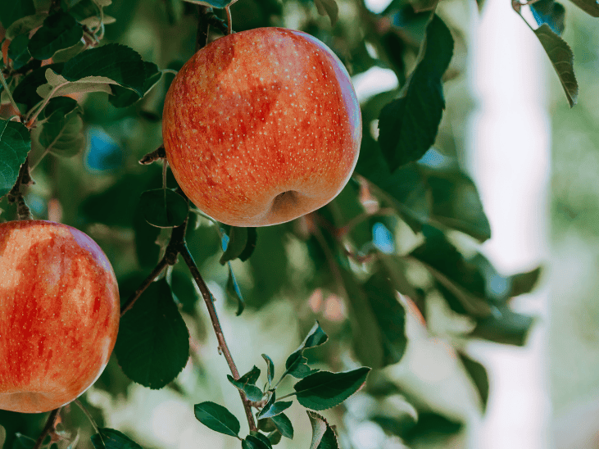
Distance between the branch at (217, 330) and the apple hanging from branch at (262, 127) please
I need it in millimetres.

86 mm

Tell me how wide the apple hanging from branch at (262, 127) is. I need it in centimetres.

8.2 cm

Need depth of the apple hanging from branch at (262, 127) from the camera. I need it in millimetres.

432 mm

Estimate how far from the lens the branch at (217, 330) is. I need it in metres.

0.438 m

